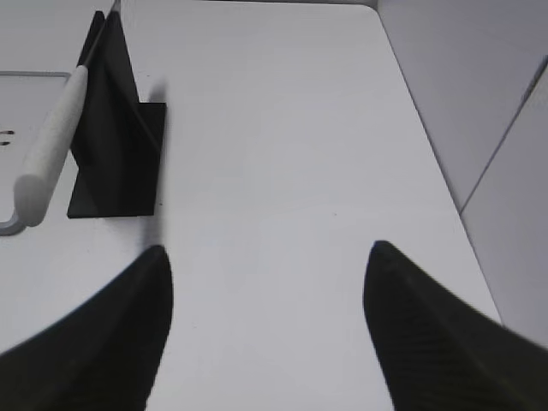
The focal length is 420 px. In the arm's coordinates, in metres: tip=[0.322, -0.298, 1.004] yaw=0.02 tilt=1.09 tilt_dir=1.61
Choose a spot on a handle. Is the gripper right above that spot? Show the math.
Handle: pixel (52, 145)
Going straight down, the gripper lands: below the picture
Error right in the picture ≈ -0.133 m
Error up in the picture ≈ 0.129 m
Picture right, in the arm's axes = (cos(yaw), sin(yaw)) = (cos(0.02), sin(0.02)) = (1.000, 0.020)
Picture up, in the arm's axes = (-sin(yaw), cos(yaw)) = (-0.020, 1.000)
Move = error right × picture right + error up × picture up = -0.133 × (1.000, 0.020) + 0.129 × (-0.020, 1.000) = (-0.136, 0.126) m
New position = tip + move = (0.322, -0.298) + (-0.136, 0.126) = (0.186, -0.172) m
Length of the move = √((-0.136)² + 0.126²) = 0.185 m
Lined up (within 0.02 m)? 0.185 ≥ 0.02, so no
